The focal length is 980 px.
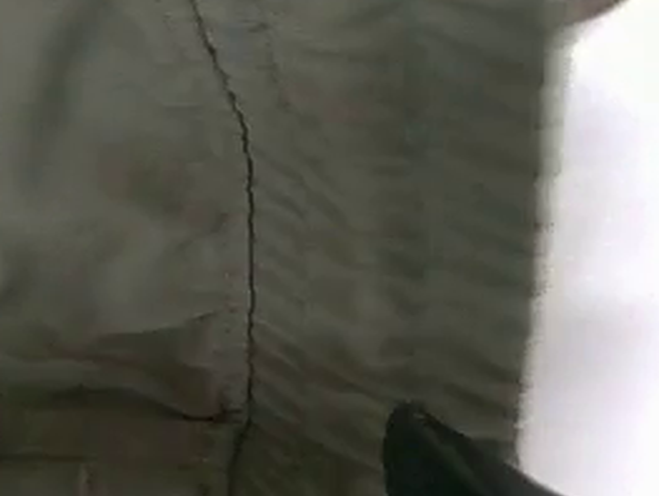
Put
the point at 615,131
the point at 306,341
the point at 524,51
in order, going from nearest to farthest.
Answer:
the point at 524,51 < the point at 306,341 < the point at 615,131

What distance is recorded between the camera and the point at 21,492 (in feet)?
0.587

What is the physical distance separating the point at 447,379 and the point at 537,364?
0.057m

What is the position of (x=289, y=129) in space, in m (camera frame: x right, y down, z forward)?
(-0.007, -0.018, 0.154)

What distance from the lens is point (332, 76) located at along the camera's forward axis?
14.9cm

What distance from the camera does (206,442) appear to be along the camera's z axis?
181mm

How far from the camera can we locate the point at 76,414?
0.597 feet

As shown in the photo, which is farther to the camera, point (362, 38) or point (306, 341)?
point (306, 341)

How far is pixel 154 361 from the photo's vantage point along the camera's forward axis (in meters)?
0.179

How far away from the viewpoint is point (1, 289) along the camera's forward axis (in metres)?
0.173

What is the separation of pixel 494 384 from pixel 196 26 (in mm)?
73

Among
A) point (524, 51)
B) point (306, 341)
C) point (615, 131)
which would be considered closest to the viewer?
point (524, 51)

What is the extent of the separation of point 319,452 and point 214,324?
0.029 m

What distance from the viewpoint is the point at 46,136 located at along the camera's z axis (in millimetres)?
164

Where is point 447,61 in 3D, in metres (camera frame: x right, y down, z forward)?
(0.016, -0.026, 0.146)

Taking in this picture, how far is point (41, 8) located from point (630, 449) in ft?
0.495

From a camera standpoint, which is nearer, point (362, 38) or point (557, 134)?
point (362, 38)

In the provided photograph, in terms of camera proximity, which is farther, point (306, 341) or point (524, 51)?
point (306, 341)

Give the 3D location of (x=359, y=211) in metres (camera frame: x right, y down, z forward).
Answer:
(0.004, -0.005, 0.156)

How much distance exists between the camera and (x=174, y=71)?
0.157m

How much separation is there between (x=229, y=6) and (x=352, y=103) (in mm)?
23

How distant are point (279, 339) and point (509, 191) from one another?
46mm

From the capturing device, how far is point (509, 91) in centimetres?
14.5
